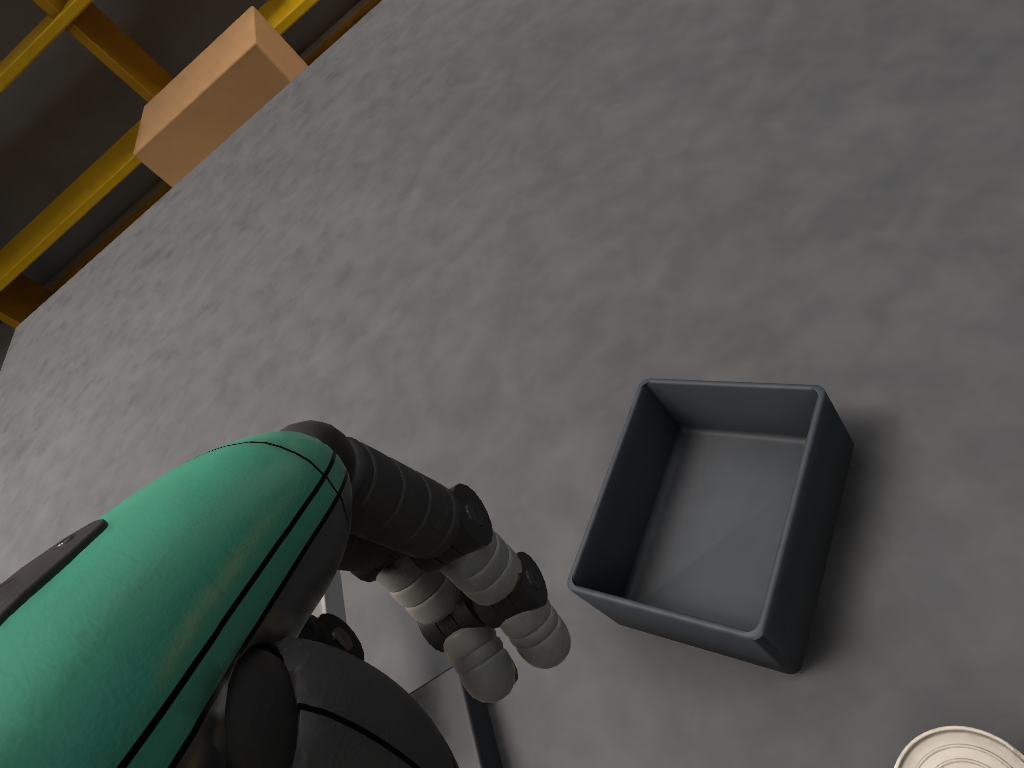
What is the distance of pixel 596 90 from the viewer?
991 mm

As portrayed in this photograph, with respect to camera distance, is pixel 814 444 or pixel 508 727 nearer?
pixel 814 444

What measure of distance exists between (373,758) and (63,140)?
17.478 ft

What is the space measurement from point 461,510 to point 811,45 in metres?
0.802

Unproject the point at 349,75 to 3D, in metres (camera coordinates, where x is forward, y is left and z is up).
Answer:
(1.559, 0.329, 0.625)

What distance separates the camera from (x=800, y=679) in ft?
1.575

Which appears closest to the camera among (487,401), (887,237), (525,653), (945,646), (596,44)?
(525,653)

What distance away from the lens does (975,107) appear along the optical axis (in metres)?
0.639

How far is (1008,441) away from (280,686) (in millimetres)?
521

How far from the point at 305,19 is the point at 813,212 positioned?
176.13 inches

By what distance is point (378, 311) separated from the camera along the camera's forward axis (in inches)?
39.46

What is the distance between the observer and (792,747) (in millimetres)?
462

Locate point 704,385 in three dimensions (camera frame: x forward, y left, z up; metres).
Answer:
(0.549, -0.137, -0.001)

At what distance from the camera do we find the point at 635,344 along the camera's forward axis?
0.713m

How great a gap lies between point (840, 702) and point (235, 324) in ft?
3.407

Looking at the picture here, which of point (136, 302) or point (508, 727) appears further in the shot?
point (136, 302)

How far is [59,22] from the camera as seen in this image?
3363mm

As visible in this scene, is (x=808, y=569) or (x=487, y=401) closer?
(x=808, y=569)

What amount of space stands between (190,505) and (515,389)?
669 millimetres

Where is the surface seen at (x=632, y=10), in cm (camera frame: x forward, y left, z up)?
(105.0, -16.4, 51.0)

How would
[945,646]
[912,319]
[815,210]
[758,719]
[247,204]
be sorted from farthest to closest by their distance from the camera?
[247,204] > [815,210] > [912,319] > [758,719] > [945,646]

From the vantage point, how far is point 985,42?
67.0 cm

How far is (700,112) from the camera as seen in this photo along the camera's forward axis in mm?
844
